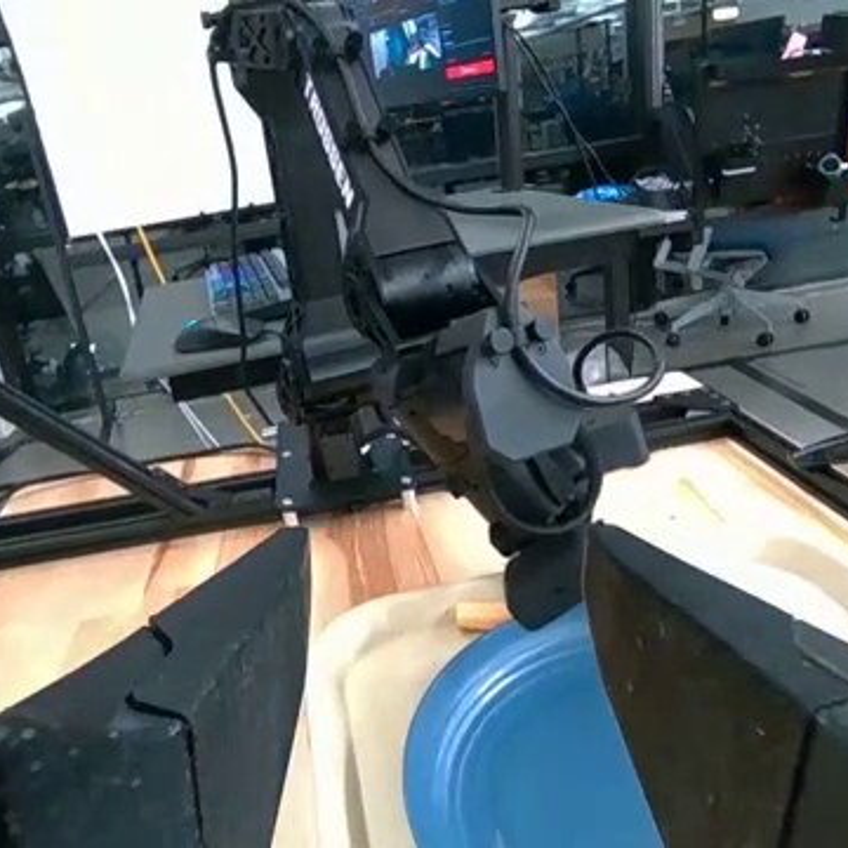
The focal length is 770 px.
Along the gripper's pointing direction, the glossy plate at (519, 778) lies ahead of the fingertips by 20.5 centimetres.
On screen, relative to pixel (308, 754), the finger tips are higher.
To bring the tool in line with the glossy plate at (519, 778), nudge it right.
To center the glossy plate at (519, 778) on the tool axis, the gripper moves 5.9 centimetres to the right and 25.2 centimetres down.
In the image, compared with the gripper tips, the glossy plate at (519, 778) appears lower.
